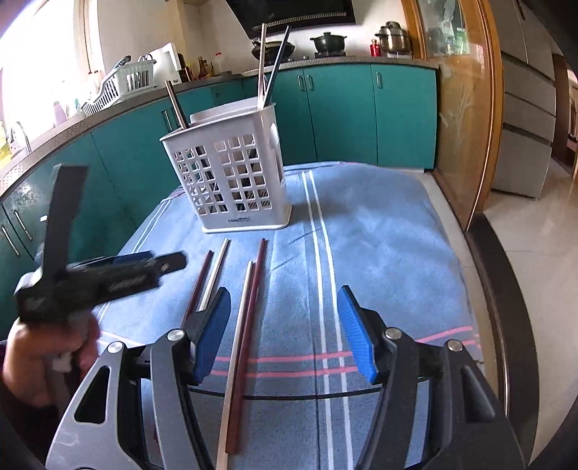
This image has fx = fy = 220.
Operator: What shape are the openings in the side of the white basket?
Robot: Roughly rectangular
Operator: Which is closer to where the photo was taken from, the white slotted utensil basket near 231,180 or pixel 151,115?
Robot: The white slotted utensil basket near 231,180
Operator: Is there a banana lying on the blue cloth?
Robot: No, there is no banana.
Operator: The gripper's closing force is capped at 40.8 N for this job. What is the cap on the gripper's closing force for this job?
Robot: The gripper's closing force is capped at 40.8 N.
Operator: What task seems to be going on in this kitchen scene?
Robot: Chopstick-like sticks seem to be being moved between the cloth and a slotted basket.
